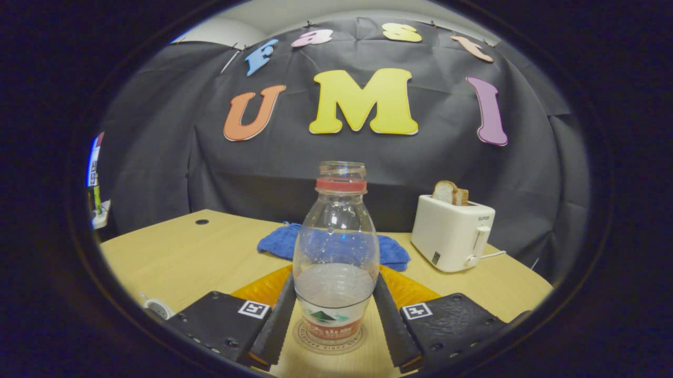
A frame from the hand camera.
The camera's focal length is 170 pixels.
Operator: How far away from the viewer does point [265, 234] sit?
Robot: The camera is 46.6 centimetres from point [265, 234].
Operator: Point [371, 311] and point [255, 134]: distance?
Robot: 74.9 centimetres
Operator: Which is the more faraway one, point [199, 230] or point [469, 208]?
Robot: Point [199, 230] is further away.
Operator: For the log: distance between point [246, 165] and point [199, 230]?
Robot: Looks like 35.6 centimetres.
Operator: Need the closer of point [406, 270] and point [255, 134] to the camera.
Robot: That's point [406, 270].
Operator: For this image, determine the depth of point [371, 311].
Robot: Roughly 19.2 centimetres.
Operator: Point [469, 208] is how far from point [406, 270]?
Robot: The distance is about 20.1 centimetres.
